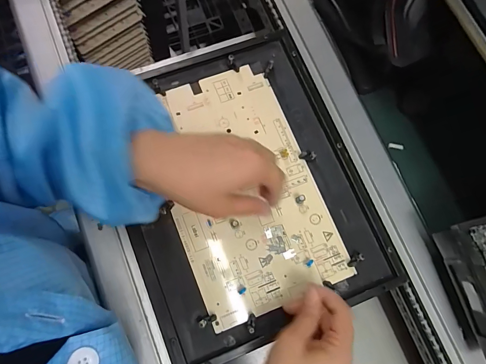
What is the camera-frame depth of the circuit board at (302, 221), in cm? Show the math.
Edges: (180, 85), (279, 308)
Real size across the line of sight: about 29.4 cm
Size in pixels = sqrt((279 - 180)^2 + (308 - 85)^2) = 244 px
Focal length: about 330 px
Distance = focal length * real size / size in pixels = 330 * 29.4 / 244 = 39.8 cm
